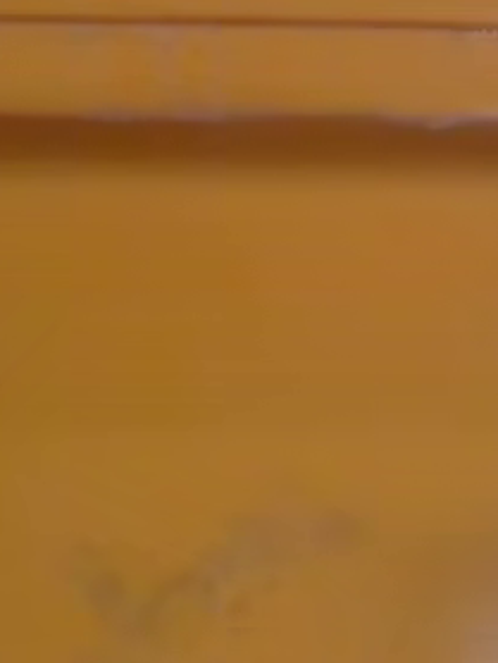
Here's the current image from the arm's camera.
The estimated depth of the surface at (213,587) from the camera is 27 cm.
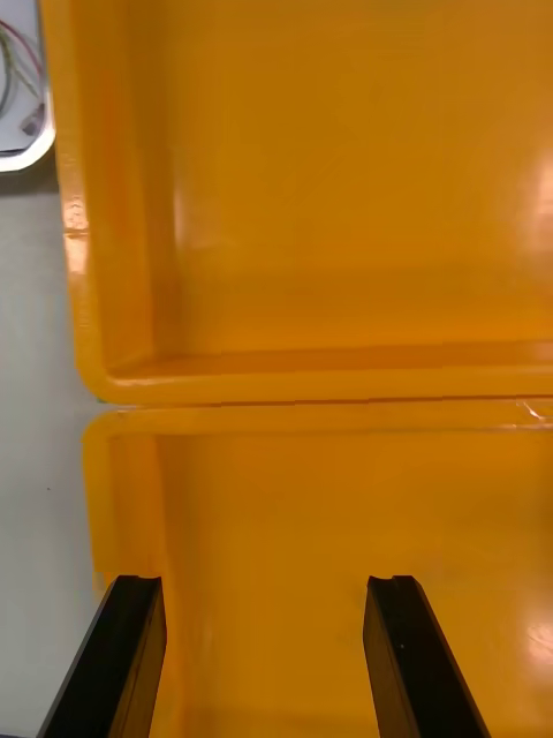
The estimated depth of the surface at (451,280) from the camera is 28 cm.
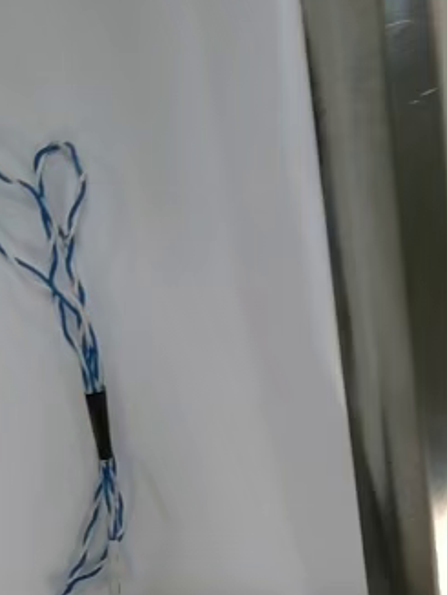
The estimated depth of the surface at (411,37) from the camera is 16 cm.
